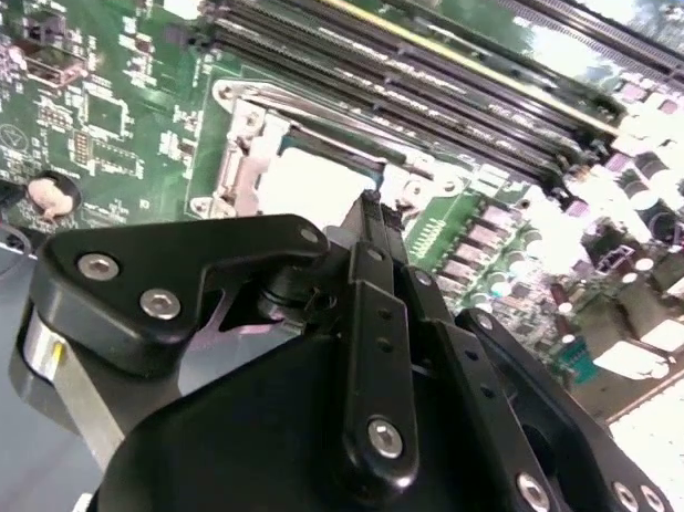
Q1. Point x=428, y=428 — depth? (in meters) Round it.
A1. 0.08 m.

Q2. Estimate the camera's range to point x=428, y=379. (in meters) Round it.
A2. 0.09 m.

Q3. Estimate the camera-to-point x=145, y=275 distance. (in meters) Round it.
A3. 0.08 m.

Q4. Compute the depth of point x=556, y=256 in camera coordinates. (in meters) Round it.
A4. 0.19 m.

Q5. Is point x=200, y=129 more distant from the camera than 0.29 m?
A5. No.

